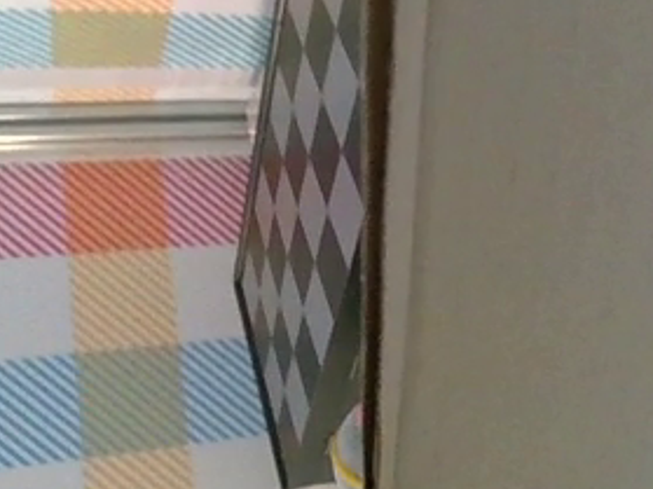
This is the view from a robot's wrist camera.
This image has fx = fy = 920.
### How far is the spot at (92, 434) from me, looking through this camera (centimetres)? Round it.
I'd estimate 77 cm.

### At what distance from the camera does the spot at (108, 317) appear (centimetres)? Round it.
The depth is 80 cm.

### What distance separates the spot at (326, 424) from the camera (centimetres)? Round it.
Looks like 53 cm.

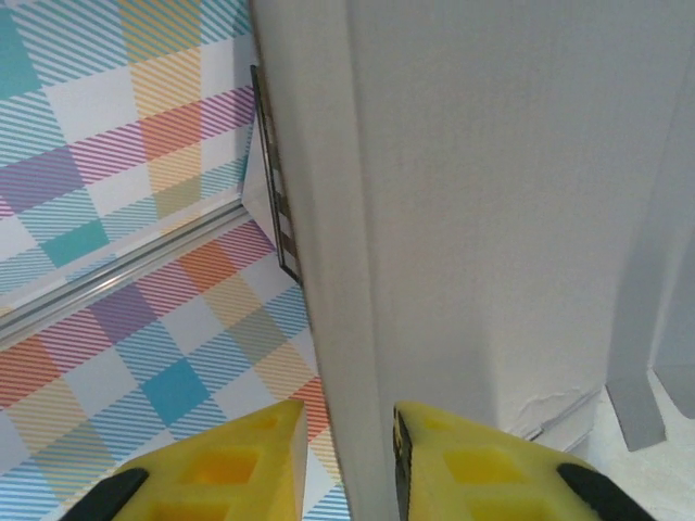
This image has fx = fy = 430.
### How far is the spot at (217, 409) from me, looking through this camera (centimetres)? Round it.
I'd estimate 76 cm.

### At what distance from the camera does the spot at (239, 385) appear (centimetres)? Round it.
The depth is 79 cm.

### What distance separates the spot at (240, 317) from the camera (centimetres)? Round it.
Looks like 84 cm.

